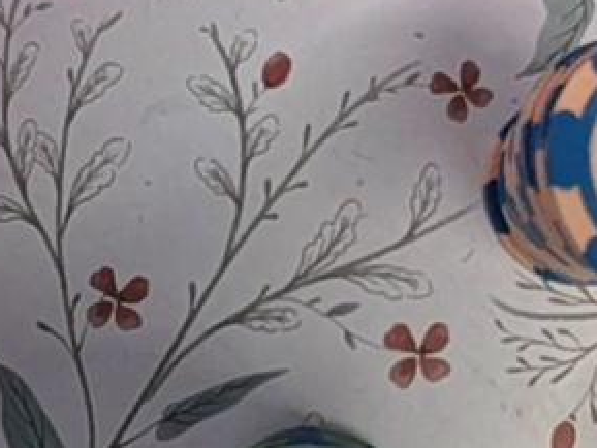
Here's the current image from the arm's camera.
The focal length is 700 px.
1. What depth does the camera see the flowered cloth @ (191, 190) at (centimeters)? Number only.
14.3
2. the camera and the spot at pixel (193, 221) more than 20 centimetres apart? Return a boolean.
false
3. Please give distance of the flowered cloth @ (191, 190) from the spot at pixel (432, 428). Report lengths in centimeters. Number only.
6.9
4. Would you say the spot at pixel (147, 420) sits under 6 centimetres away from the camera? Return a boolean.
false
